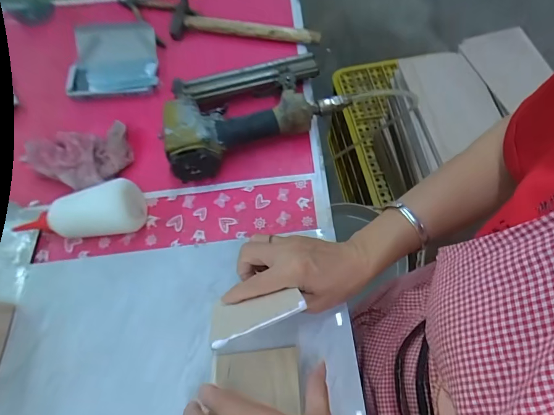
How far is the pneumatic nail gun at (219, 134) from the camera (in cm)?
48.9
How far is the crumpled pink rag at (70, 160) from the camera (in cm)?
46.8
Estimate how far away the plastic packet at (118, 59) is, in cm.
54.6
